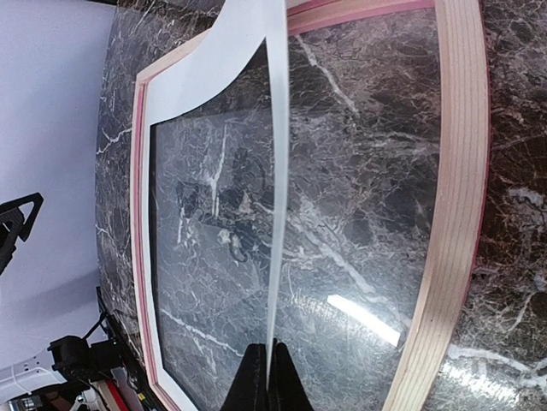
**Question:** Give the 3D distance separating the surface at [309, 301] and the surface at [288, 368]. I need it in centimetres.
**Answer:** roughly 9 cm

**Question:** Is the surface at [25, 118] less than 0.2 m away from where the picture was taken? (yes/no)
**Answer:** No.

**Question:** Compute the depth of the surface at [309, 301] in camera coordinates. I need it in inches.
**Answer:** 6 in.

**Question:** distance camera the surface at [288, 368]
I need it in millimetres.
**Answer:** About 74 mm.

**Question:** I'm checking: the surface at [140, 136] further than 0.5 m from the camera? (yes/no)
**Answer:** No.

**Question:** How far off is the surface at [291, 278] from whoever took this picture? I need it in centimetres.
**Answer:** 17 cm or so.

